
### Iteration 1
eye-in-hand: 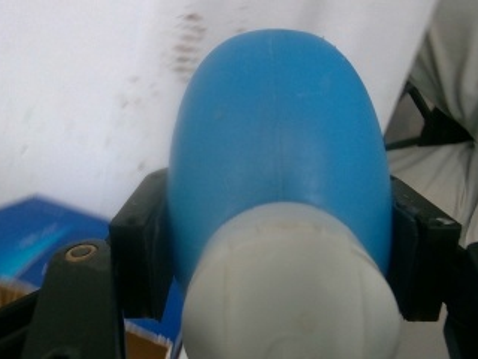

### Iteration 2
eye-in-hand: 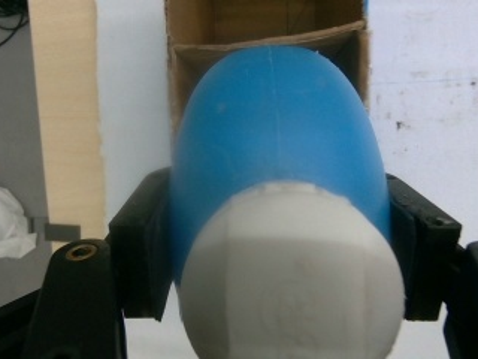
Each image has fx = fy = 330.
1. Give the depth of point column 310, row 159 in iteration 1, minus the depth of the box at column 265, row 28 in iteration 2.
-243 mm
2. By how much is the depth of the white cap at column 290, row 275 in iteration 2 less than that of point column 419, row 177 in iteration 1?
441 mm
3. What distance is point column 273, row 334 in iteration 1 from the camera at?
55 mm
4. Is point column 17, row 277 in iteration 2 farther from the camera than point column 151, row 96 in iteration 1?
yes
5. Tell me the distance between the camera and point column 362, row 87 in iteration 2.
156 mm
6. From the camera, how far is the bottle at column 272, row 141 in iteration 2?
76 mm
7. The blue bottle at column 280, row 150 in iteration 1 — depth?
77 mm
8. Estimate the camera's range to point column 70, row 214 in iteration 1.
399 mm
